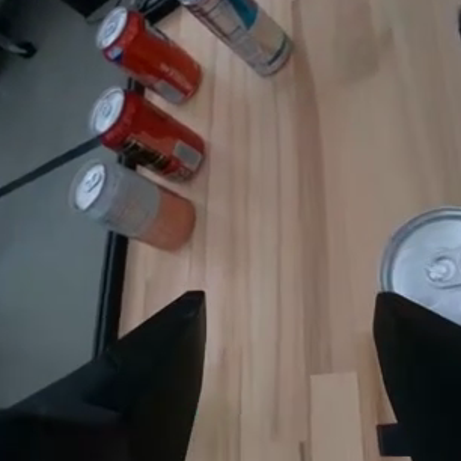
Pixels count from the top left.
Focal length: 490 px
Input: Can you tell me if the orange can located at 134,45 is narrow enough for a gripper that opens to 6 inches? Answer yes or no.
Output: Yes
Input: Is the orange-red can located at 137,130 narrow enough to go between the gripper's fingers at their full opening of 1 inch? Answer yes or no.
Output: No
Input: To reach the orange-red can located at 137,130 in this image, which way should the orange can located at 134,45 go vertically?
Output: Down
